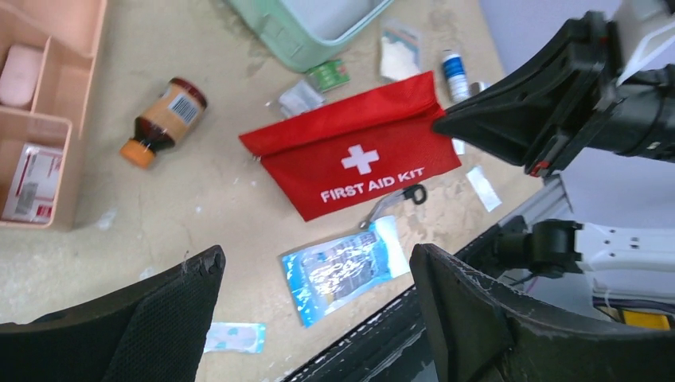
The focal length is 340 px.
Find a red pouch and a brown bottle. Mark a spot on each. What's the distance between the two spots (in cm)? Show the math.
Red pouch: pixel (355, 150), depth ≈ 32.1 cm
Brown bottle: pixel (172, 115), depth ≈ 34.3 cm
Offset across the image ≈ 18.8 cm
Depth offset = 34.3 - 32.1 = 2.2 cm
Distance = sqrt(offset across the image^2 + depth offset^2) = sqrt(18.8^2 + 2.2^2) = 18.9 cm
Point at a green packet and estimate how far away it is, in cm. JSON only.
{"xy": [326, 76], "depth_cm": 47.7}
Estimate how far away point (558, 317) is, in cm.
7.3
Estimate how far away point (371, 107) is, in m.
0.280
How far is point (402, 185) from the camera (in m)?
0.354
